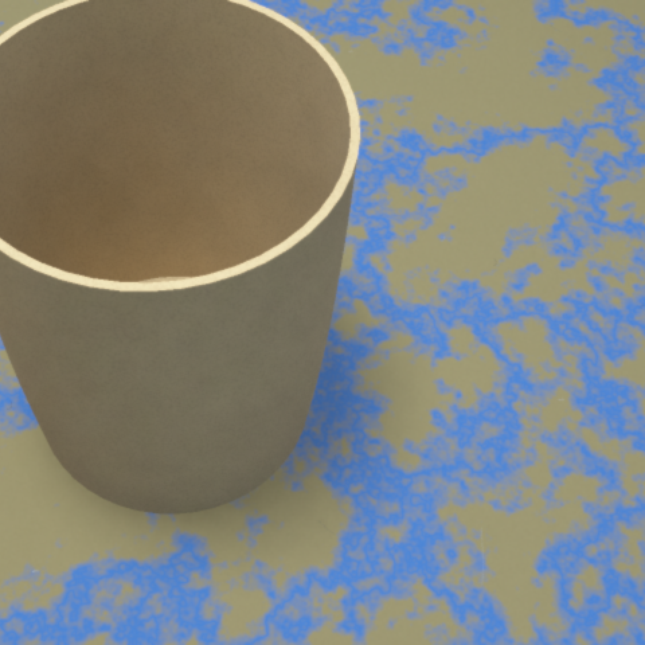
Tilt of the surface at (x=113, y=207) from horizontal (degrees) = 87
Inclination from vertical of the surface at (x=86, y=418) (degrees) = 2
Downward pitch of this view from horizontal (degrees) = 56
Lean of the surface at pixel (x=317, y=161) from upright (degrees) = 1
